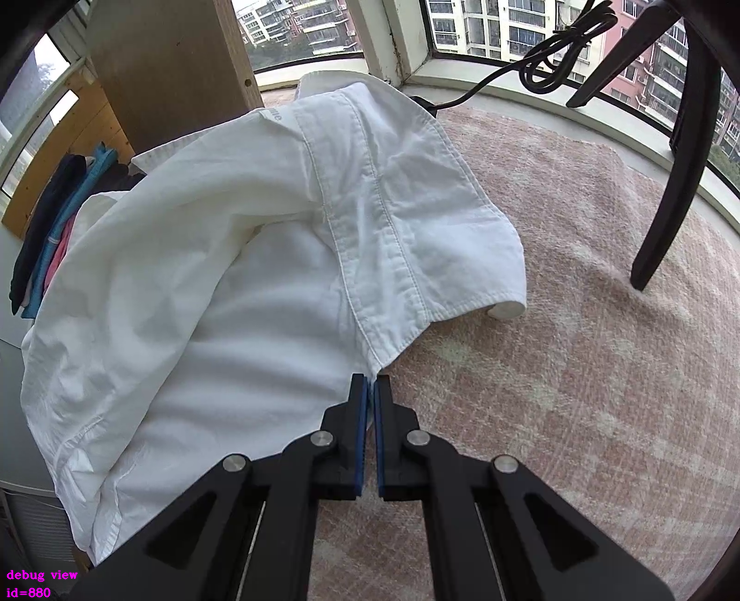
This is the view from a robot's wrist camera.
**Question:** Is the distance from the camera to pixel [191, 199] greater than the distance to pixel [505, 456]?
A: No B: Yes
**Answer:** B

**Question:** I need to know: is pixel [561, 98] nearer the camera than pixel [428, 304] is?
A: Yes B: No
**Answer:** B

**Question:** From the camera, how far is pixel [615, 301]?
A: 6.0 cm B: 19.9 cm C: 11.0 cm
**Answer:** C

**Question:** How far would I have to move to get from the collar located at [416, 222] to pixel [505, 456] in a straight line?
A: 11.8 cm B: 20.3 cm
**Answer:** A

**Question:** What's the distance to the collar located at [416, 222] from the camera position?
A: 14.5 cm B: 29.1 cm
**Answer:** A

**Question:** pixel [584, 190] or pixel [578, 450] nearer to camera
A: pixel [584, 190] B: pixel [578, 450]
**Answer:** B

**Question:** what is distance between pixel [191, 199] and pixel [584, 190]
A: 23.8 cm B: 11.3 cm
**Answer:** A

